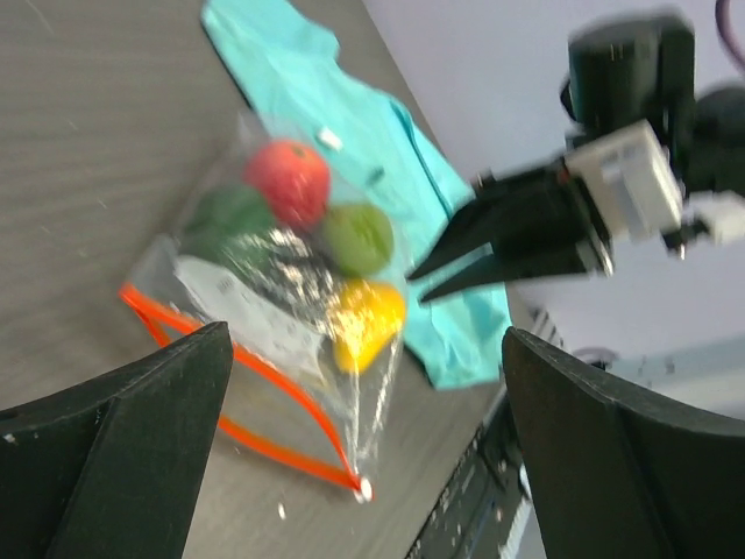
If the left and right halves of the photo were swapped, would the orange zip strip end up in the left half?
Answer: No
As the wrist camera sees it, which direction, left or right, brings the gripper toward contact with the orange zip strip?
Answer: Left
